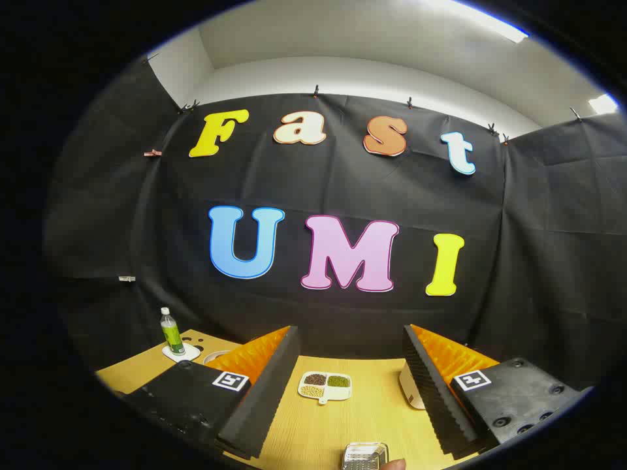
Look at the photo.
Q: Camera distance of the white divided dish at <324, 387>? Answer in centimeters.
A: 47.6 centimetres
Q: What distance is the spot at pixel <531, 263> from the camera at? Answer in centimeters.
A: 60.7 centimetres
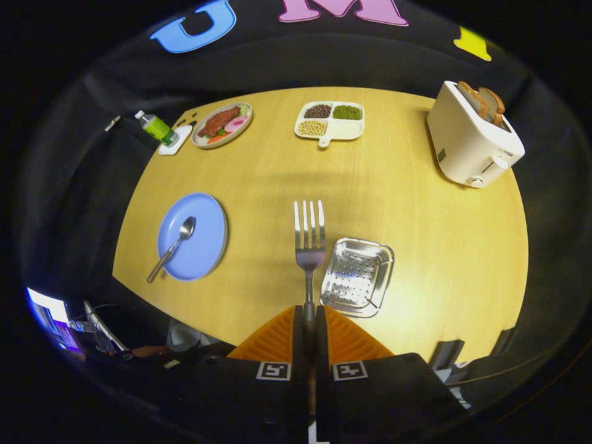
Q: Camera distance of the holder at <357, 277>? Answer in centimeters.
A: 28.9 centimetres
Q: What distance is the plate at <202, 237> from the camera at? Answer in centimeters.
A: 39.2 centimetres
